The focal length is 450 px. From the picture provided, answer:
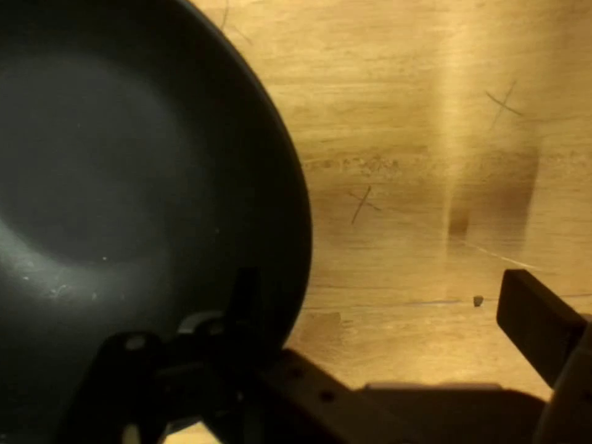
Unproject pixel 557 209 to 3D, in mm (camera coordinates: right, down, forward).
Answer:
(109, -5, 190)

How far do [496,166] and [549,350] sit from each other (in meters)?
0.08

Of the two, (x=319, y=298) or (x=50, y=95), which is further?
(x=319, y=298)

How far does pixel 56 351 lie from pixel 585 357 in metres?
0.18

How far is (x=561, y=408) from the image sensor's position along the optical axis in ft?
0.26

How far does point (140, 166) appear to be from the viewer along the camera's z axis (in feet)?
0.57

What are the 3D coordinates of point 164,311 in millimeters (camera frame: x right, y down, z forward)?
(-56, 38, 191)

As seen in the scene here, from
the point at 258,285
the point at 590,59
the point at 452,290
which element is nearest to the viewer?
the point at 258,285

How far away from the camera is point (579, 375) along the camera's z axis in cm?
9.0

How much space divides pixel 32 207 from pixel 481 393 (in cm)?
17.2

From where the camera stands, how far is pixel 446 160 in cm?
18.1

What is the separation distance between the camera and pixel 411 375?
0.742 ft

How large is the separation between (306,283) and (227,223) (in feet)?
0.17

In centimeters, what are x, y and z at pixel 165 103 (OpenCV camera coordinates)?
(-4.7, -4.2, 16.2)

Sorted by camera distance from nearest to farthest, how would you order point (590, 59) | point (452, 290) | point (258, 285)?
point (258, 285)
point (590, 59)
point (452, 290)

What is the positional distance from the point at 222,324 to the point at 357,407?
4.8cm

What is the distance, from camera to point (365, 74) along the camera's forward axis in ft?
0.55

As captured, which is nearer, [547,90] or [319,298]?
[547,90]

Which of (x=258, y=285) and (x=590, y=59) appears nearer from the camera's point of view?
(x=258, y=285)

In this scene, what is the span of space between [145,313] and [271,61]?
11.5 centimetres

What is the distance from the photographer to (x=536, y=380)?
0.23m

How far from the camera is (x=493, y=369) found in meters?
0.22

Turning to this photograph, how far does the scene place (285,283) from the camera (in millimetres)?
145
